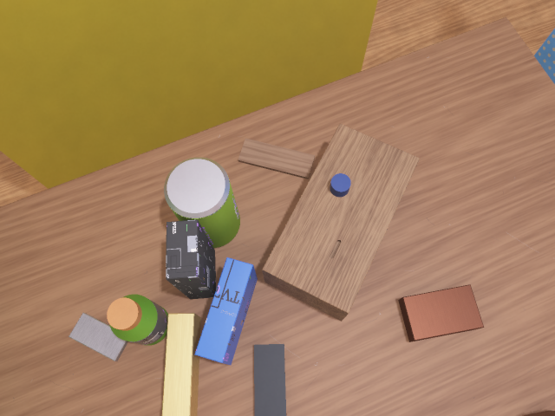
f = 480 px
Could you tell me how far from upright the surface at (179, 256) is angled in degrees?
90
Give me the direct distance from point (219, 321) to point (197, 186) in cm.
13.6
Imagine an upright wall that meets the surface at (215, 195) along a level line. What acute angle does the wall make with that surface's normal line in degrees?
0
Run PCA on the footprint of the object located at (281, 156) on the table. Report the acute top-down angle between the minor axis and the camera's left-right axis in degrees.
71
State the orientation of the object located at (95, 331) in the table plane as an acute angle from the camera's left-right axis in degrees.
25
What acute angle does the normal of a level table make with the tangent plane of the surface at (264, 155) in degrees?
90
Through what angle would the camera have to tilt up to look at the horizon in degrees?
70
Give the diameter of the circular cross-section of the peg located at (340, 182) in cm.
2.1
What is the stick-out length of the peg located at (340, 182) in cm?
1.6
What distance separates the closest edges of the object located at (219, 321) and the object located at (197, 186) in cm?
3.4
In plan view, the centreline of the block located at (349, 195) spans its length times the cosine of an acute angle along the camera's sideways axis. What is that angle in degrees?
63
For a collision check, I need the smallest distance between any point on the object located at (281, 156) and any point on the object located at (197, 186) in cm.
5.4
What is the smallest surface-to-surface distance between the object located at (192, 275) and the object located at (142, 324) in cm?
3.0
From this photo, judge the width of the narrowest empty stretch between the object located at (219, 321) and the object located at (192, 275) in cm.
1.1
